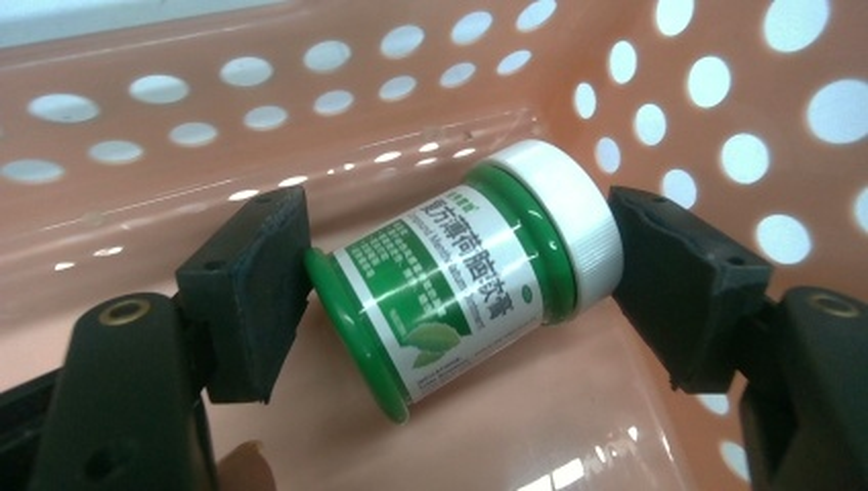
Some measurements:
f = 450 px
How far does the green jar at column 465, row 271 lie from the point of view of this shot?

The camera is 74 mm from the green jar at column 465, row 271.

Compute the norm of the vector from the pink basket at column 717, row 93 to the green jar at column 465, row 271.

Straight line: 55 mm.

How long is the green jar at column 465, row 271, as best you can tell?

51 mm end to end.

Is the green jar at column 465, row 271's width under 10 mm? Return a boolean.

False

